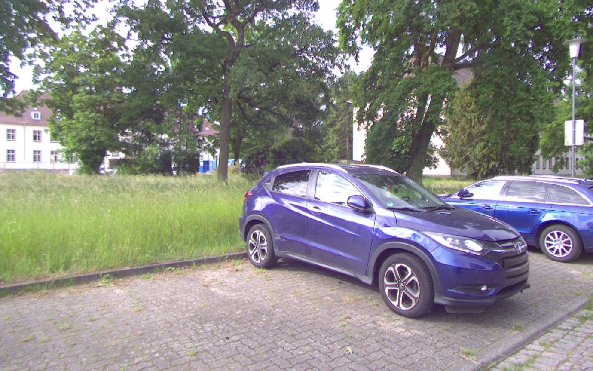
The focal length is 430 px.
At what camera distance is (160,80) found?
22.4 m

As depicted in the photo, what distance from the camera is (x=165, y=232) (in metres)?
7.17

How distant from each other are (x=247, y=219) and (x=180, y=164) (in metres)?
41.4

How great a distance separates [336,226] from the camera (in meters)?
5.31

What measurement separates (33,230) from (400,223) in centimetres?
534

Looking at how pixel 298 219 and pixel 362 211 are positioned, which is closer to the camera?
pixel 362 211

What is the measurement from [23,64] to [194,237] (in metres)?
48.3

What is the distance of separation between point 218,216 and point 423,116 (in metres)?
18.3

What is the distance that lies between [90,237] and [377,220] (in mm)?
4343

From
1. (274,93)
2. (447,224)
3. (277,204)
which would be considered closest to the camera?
(447,224)

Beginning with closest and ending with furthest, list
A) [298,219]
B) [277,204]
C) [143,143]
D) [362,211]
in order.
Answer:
[362,211], [298,219], [277,204], [143,143]

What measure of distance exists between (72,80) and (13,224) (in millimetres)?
43555

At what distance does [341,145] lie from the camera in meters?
73.4

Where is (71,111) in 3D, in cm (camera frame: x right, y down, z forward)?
(-2505, -800, 4691)

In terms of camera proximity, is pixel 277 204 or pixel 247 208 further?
pixel 247 208

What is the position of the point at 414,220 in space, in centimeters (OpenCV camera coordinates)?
(129, 37, 468)

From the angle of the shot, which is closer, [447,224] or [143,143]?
[447,224]

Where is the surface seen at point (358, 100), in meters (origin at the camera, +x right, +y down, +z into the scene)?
(4.62, -6.11, 31.75)

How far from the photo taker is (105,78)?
4330 cm

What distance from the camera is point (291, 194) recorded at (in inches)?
241

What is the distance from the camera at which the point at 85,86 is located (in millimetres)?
44010

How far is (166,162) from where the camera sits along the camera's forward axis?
45381 millimetres

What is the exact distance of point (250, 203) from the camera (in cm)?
674
